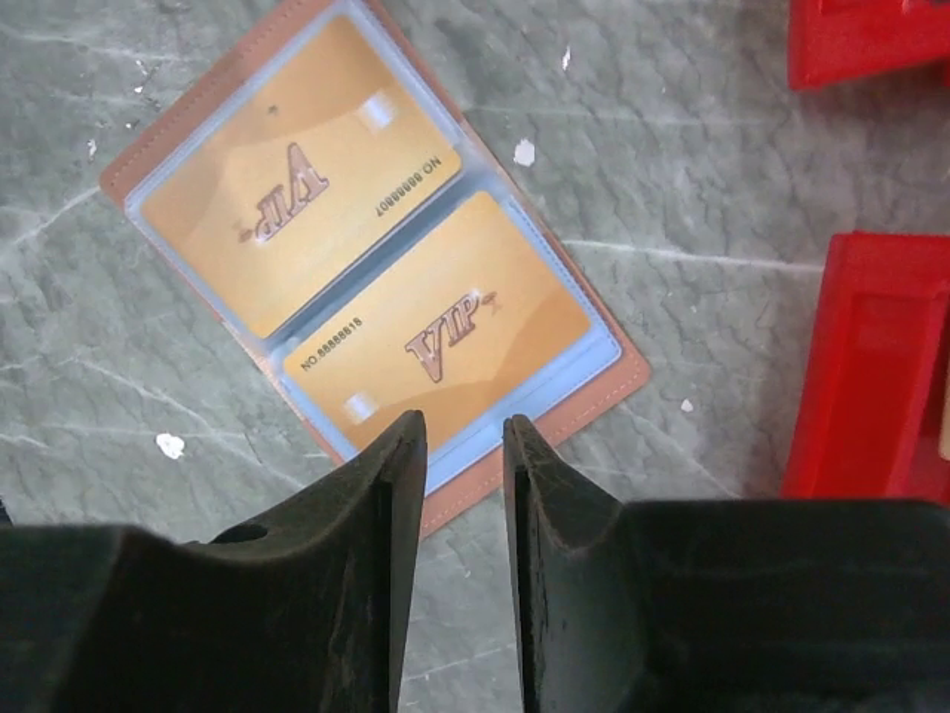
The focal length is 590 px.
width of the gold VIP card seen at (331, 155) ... 0.056 meters
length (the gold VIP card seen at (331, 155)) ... 0.086 meters
